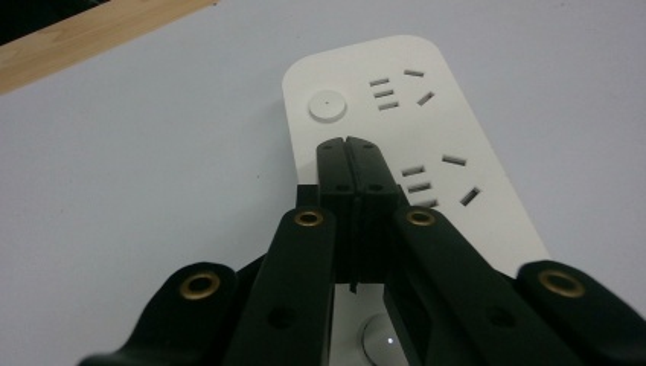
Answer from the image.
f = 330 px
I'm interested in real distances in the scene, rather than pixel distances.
From the spot at (508, 221), how far is the spot at (562, 284)?
=> 41 millimeters.
Of the spot at (476, 131) and the spot at (562, 284), which has the smaller depth?
=> The spot at (562, 284).
The round button at pixel (328, 105) is how far from the spot at (416, 229)?
=> 69 millimeters.
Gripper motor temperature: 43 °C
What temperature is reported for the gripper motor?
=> 43 °C
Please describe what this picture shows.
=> The picture shows a black robotic gripper with brass-coloured rings at its joints, positioned above a white power strip on a pale grey surface, with a wooden edge visible in the upper left corner.
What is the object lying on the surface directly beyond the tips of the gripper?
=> It is a white power strip with slotted sockets.
For this image, is the camera closer to the round button at pixel (328, 105) or not, when compared with the spot at (508, 221)?
=> No.
